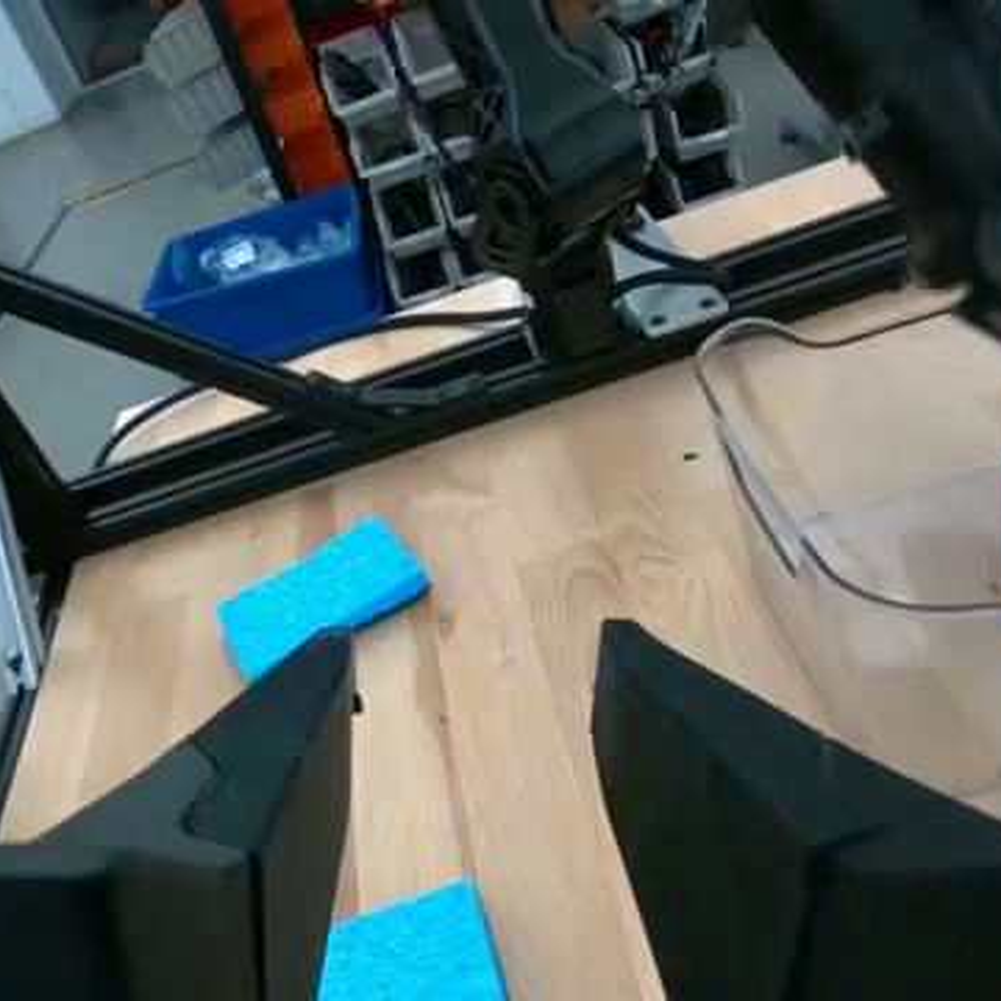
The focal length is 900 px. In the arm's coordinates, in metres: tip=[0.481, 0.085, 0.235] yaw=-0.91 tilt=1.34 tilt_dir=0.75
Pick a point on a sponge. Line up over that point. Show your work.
Sponge: pixel (357, 579)
Where the gripper would land: below the picture
Error right in the picture ~ -0.098 m
Error up in the picture ~ 0.283 m
Picture right, in the arm's axes = (cos(yaw), sin(yaw)) = (cos(-0.91), sin(-0.91)) = (0.614, -0.790)
Picture up, in the arm's axes = (-sin(yaw), cos(yaw)) = (0.790, 0.614)
Move = error right * picture right + error up * picture up = -0.098 * (0.614, -0.790) + 0.283 * (0.790, 0.614) = (0.163, 0.251) m
Target = tip + move = (0.481, 0.085) + (0.163, 0.251) = (0.644, 0.336) m
Distance to move = sqrt(0.163**2 + 0.251**2) = 0.299 m
Lined up before moving (within 0.02 m)? 0.299 >= 0.02, so no
